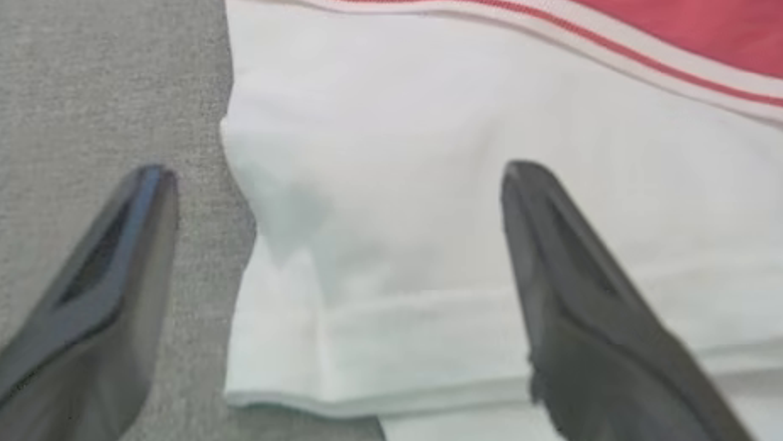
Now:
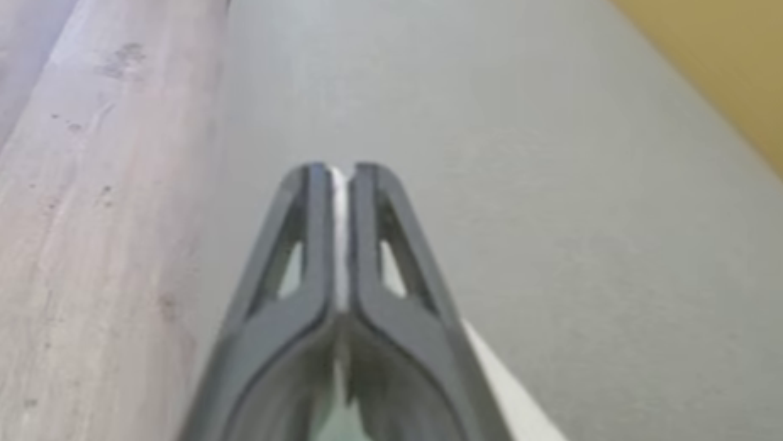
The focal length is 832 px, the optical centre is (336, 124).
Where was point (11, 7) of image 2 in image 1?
out of view
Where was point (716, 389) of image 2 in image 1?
out of view
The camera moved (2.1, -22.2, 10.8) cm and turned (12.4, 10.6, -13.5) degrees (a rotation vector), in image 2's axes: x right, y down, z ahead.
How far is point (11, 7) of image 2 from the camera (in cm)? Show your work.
Same point in image 1: out of view, so can't triangulate
Estimated depth ≈ 139.1 cm
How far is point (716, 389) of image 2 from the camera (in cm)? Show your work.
Same point in image 1: out of view, so can't triangulate
Estimated depth ≈ 51.3 cm
